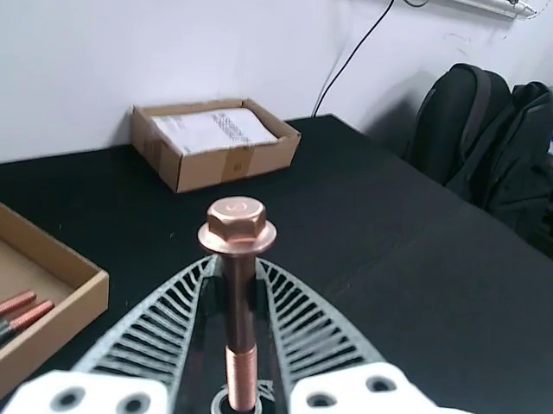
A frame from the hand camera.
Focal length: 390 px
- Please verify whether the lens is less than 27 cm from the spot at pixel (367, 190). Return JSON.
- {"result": false}
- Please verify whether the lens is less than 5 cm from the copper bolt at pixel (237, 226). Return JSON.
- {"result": false}
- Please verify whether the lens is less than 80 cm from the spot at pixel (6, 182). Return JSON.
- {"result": true}
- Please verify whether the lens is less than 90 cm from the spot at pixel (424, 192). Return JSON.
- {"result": true}
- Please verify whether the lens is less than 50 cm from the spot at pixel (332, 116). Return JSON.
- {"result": false}
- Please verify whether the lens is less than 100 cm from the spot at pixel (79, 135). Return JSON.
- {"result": true}
